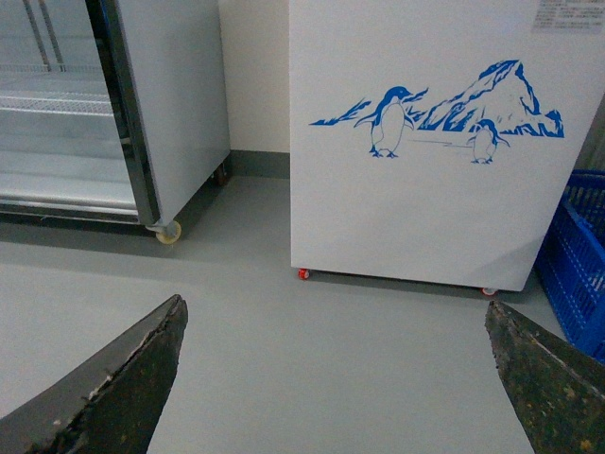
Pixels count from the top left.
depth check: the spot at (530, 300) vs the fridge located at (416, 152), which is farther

the spot at (530, 300)

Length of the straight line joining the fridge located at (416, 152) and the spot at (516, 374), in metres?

about 0.654 metres

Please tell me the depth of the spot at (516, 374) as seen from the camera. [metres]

about 0.087 metres

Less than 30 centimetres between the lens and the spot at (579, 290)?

no

